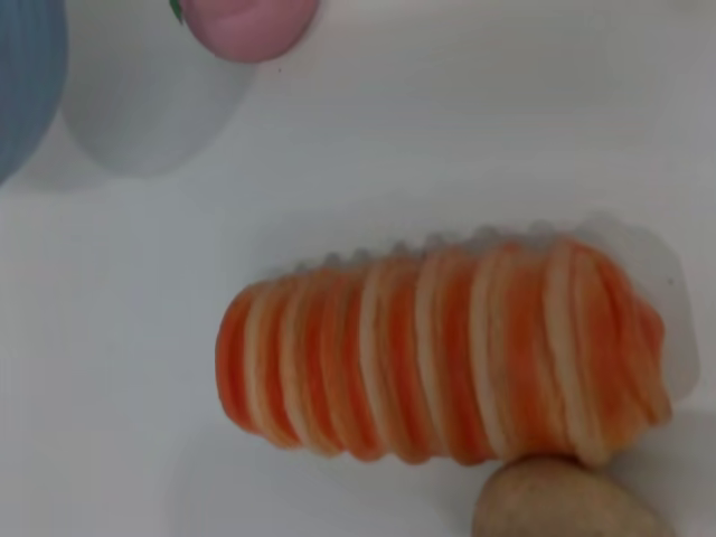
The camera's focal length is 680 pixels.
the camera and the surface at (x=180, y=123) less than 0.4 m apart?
yep

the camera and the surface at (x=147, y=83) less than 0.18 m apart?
nope

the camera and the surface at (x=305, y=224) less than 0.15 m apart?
nope

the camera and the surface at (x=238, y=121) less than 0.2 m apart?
nope

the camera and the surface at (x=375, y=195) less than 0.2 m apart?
nope

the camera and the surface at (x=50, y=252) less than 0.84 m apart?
yep

